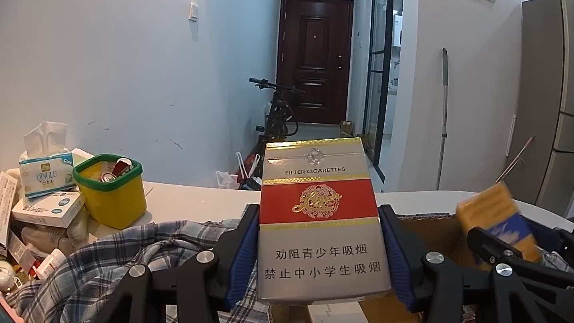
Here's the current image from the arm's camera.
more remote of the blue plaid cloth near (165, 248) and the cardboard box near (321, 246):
The blue plaid cloth.
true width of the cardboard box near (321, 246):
2.1 in.
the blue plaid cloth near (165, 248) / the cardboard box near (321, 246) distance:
9.8 in.
